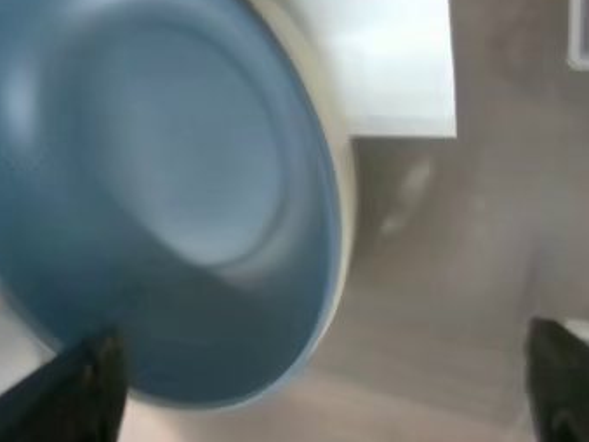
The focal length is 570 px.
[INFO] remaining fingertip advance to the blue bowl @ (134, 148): 6.7 in
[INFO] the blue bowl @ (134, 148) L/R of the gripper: left
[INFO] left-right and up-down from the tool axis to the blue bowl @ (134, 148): left by 3.4 in, then down by 1.6 in
